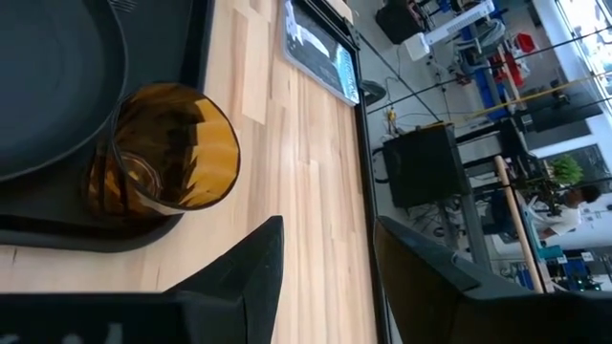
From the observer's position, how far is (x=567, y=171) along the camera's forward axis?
229.2cm

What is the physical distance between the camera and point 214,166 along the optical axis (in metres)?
0.245

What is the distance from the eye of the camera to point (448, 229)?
279.0 cm

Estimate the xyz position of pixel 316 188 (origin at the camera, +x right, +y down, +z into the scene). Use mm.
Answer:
(22, 23, 499)

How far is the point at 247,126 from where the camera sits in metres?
0.418

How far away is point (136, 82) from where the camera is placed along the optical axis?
31.2 cm

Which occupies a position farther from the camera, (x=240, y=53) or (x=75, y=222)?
(x=240, y=53)

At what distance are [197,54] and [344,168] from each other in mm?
325

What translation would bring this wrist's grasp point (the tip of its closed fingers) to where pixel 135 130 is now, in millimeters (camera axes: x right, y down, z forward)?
(-148, -54, 142)

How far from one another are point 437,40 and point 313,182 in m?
5.072

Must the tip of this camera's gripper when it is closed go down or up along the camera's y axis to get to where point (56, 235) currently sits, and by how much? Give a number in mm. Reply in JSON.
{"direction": "down", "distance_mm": 25}

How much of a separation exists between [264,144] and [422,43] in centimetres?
466.1

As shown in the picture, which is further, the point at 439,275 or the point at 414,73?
the point at 414,73

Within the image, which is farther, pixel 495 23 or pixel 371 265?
pixel 495 23

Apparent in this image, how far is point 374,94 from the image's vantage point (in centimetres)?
72.4

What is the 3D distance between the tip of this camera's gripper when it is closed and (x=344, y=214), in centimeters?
43.7

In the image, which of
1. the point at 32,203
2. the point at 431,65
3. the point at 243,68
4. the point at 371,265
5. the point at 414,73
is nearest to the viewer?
the point at 32,203

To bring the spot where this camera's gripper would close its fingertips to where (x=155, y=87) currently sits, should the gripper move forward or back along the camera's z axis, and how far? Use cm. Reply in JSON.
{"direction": "forward", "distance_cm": 9.0}

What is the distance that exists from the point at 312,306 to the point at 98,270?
0.264 metres

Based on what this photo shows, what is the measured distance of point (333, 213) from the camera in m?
0.512

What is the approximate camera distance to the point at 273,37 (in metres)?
0.526

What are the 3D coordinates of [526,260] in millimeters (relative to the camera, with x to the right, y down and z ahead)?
(1603, 618, 2200)

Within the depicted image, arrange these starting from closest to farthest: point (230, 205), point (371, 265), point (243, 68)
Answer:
point (230, 205), point (243, 68), point (371, 265)

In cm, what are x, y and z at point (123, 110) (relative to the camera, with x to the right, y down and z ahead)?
(-11.1, -4.0, 18.9)

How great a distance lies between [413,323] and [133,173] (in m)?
0.273

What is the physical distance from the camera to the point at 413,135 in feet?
8.553

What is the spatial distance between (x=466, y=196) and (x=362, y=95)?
2163mm
